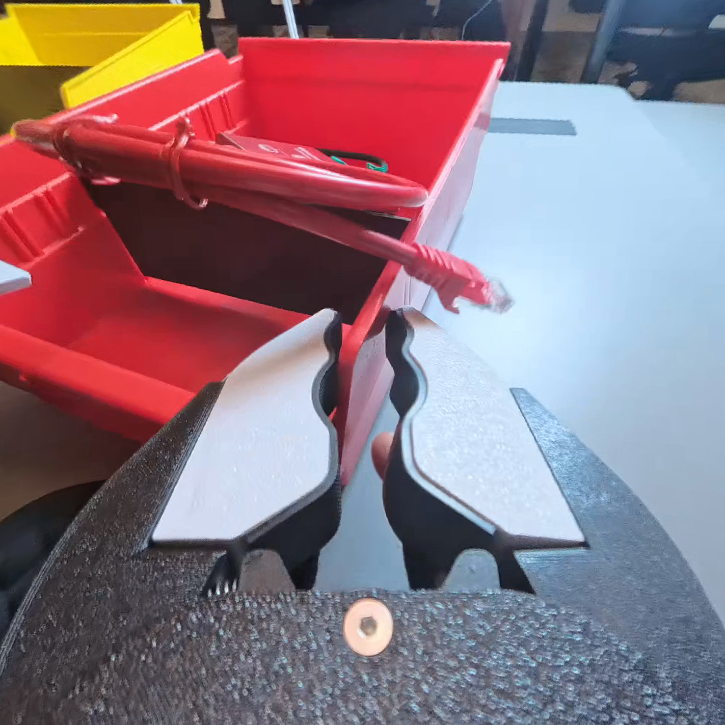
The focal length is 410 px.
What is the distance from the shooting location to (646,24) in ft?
5.20

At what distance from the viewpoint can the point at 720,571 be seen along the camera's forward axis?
0.17m

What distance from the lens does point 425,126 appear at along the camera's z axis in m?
0.30

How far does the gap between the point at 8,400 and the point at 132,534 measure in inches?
8.70

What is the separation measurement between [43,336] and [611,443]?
11.87 inches

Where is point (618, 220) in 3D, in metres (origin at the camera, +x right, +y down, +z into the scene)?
(0.212, -0.118, 0.329)

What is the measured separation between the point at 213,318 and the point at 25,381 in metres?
0.10

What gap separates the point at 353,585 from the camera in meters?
0.17

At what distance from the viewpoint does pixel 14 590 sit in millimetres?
149

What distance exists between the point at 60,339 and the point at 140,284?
5.7 cm

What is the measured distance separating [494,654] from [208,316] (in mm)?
239

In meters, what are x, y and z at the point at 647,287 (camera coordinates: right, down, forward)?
(0.196, -0.052, 0.276)

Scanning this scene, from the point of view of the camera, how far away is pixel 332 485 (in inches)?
2.90

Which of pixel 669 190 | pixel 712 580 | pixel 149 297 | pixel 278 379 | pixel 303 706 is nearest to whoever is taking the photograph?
pixel 303 706

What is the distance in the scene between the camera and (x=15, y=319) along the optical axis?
212 mm

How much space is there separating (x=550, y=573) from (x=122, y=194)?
9.98 inches

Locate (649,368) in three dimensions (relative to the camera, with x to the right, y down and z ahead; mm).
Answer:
(163, 3, 231)

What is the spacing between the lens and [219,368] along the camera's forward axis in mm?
225

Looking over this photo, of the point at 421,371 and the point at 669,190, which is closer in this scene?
the point at 421,371

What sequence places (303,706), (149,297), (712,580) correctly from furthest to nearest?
(149,297) > (712,580) > (303,706)

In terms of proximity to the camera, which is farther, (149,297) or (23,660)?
(149,297)

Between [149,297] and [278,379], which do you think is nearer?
[278,379]

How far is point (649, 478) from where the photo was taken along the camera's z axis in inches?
7.49
